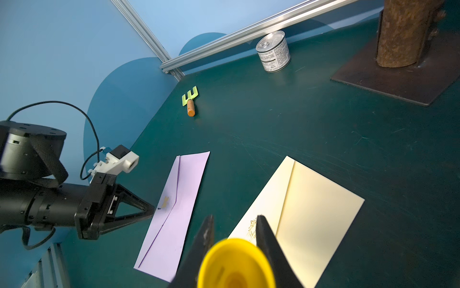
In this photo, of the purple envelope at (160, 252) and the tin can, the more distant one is the tin can.
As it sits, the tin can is 6.1 cm tall.
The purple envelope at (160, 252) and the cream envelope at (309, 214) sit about 26.5 cm from each other.
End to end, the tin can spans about 10.2 cm.
